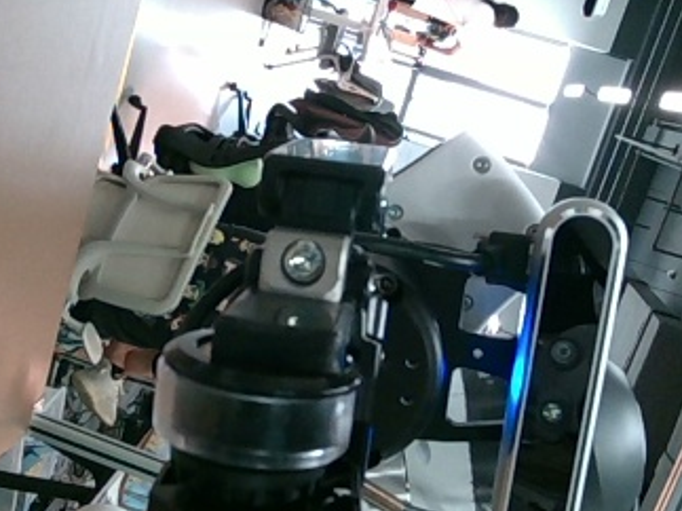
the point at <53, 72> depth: 1.19 m.
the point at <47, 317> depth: 1.48 m.
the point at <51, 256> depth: 1.41 m.
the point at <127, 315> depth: 2.14 m.
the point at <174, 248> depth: 2.08 m.
